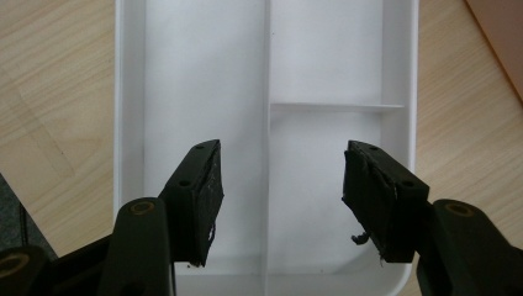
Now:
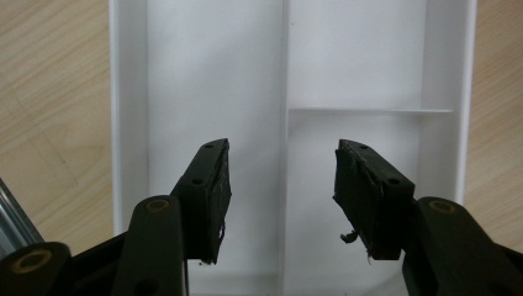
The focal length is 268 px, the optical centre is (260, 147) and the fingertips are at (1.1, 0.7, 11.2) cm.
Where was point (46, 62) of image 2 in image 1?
[48, 61]
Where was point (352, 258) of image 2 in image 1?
[329, 238]
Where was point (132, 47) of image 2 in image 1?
[133, 49]
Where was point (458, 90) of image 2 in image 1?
[407, 89]
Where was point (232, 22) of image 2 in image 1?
[221, 30]
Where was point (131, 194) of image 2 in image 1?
[128, 184]
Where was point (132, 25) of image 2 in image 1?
[133, 30]
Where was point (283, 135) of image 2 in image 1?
[266, 129]
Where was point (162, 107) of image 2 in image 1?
[157, 105]
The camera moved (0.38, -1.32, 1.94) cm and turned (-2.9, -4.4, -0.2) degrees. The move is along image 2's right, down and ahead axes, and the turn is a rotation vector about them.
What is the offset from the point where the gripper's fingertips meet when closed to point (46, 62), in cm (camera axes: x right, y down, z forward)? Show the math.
Match in image 1: (48, 61)
Lens distortion: small
With the camera's turn undone = (48, 61) rotated by (2.9, 4.4, 0.2) degrees = (77, 50)
Shift in x = 77 − 46 = 31 px
Pixels from centre = 77 − 260 = -183 px
Depth = (focal length × move right − pixels from centre × move ahead) / shift = (268 × 0.38 − (-183) × 1.94) / 31 = (101.84 − (-355.02)) / 31 = 456.86 / 31 = 14.7 cm
Right of the camera ≈ -11.9 cm
Down from the camera ≈ -4.7 cm
Offset = (right, down, depth) − fingertips = (-11.9, -4.7, 14.7) − (1.1, 0.7, 11.2) = (-13.0, -5.4, 3.5) cm
Would the fingertips close on that exact spot? no
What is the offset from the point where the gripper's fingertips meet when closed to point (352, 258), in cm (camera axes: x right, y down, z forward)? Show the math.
Match in image 1: (329, 238)
Lens distortion: small
With the camera's turn undone = (329, 238) rotated by (2.9, 4.4, 0.2) degrees = (350, 225)
Shift in y = 225 − 258 = -33 px
Pixels from centre = 225 − 147 = 78 px
Depth = (focal length × move down − pixels from centre × move ahead) / shift = (268 × (-1.32) − 78 × 1.94) / (-33) = (-353.76 − 151.32) / (-33) = -505.08 / (-33) = 15.3 cm
Right of the camera = (x − centre x) × depth / focal length = (352 − 260) × 15.3 / 268 = 5.3 cm
Down from the camera = (y − centre y) × depth / focal length = (258 − 147) × 15.3 / 268 = 6.3 cm
Offset = (right, down, depth) − fingertips = (5.3, 6.3, 15.3) − (1.1, 0.7, 11.2) = (4.2, 5.6, 4.1) cm
Would the fingertips close on that exact spot? no
